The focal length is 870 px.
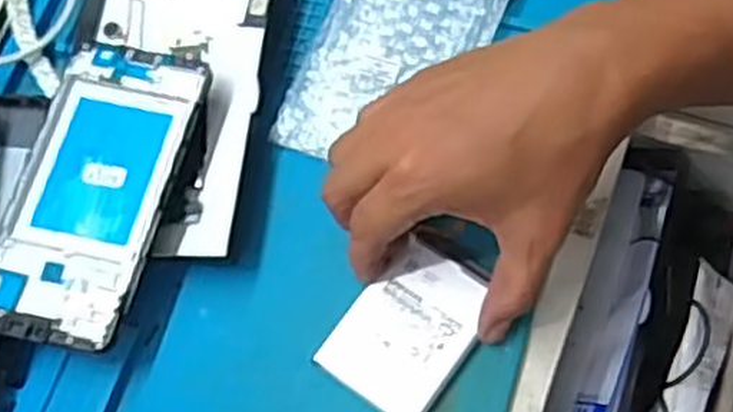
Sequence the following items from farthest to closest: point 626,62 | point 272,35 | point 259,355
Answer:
1. point 272,35
2. point 259,355
3. point 626,62

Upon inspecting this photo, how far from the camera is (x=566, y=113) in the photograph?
0.354 metres

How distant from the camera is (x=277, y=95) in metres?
0.491

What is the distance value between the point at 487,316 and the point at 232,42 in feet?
0.695

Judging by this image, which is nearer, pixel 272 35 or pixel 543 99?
pixel 543 99

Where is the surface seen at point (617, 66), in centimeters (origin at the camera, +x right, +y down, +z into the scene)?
(10.4, -5.8, 35.2)

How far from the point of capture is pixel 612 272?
0.478 m

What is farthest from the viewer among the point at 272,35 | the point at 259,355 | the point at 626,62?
the point at 272,35

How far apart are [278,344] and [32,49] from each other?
22.4 centimetres

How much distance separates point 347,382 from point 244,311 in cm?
6.7

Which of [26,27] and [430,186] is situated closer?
[430,186]

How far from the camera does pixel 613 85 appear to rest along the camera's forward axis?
35.2 cm

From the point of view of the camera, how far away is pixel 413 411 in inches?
16.38

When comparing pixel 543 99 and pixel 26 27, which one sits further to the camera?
pixel 26 27

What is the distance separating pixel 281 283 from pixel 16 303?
12.4 cm

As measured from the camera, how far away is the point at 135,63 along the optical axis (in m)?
0.482

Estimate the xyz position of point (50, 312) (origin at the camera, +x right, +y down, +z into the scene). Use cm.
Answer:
(-14.9, 5.2, 44.1)

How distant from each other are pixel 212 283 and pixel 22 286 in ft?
0.287

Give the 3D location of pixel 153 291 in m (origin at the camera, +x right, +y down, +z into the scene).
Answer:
(-0.106, 0.044, 0.461)

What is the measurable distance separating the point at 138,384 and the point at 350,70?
0.643ft

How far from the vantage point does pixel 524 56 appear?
373 millimetres

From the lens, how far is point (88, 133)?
1.555 feet

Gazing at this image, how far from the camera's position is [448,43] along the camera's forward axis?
47.8 centimetres
